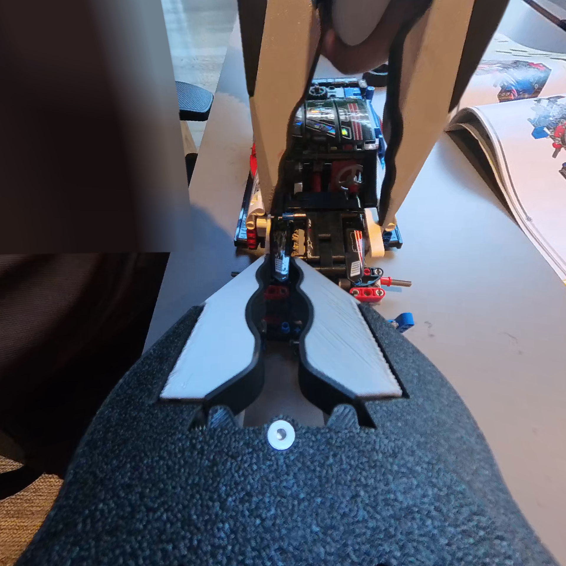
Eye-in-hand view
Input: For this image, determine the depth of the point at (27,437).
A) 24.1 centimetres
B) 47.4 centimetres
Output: A
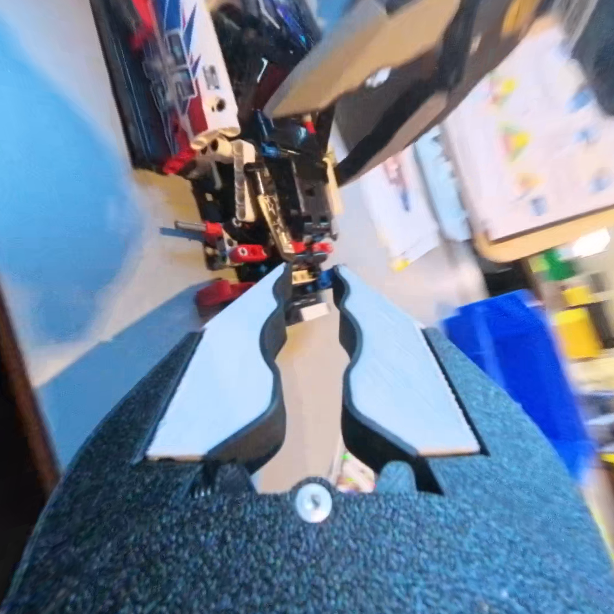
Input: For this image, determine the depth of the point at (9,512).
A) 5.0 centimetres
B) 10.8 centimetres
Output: B
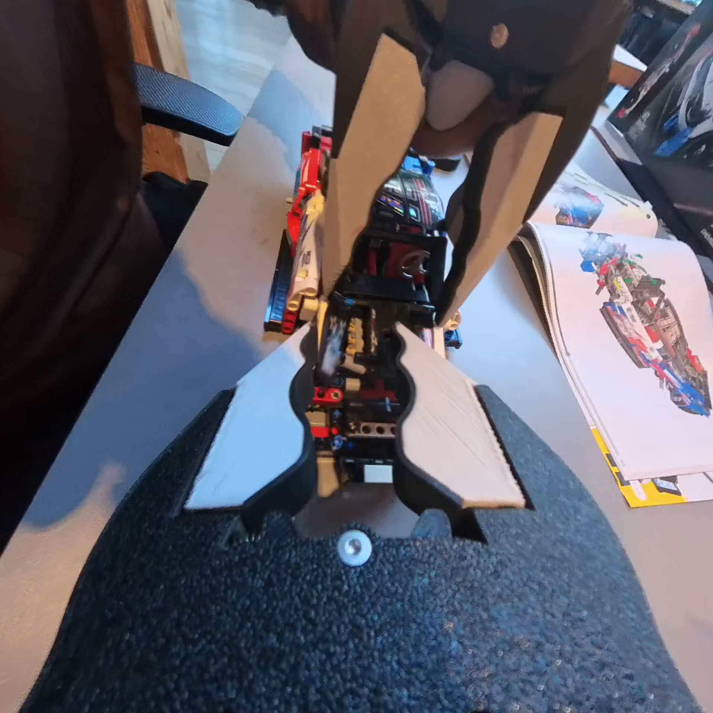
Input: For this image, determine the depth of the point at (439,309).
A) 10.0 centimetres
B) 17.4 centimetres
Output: B
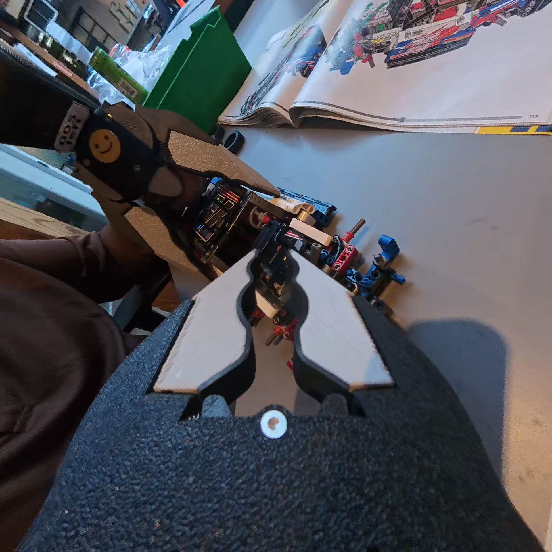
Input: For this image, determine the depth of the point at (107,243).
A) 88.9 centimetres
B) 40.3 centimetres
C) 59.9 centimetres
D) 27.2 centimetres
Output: B
